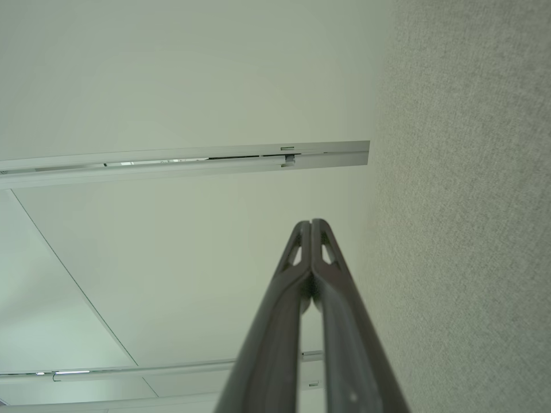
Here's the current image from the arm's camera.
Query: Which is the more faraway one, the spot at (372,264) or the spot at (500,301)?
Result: spot at (372,264)
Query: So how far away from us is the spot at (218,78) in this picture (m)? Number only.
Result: 0.660
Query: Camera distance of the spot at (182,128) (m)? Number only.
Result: 0.699
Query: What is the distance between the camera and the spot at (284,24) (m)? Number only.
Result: 0.587
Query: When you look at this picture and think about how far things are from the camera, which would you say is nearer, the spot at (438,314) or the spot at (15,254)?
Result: spot at (438,314)
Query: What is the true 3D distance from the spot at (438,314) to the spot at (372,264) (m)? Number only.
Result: 0.176
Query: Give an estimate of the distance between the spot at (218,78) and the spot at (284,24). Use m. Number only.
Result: 0.188
